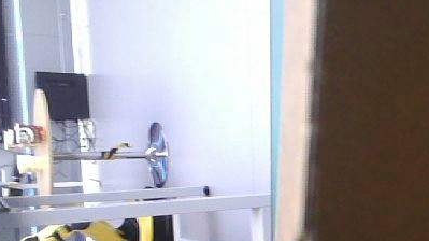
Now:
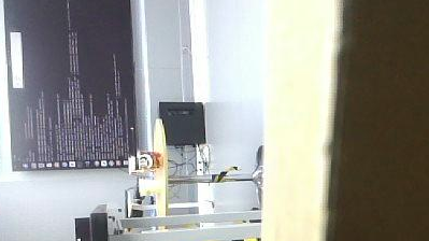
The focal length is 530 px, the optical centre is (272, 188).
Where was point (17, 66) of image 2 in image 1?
out of view
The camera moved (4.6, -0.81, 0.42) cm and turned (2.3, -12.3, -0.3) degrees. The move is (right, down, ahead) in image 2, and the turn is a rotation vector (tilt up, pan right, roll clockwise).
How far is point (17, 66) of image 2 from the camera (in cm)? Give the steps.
Match in image 1: out of view, so can't triangulate
Depth by eye ≈ 390.5 cm
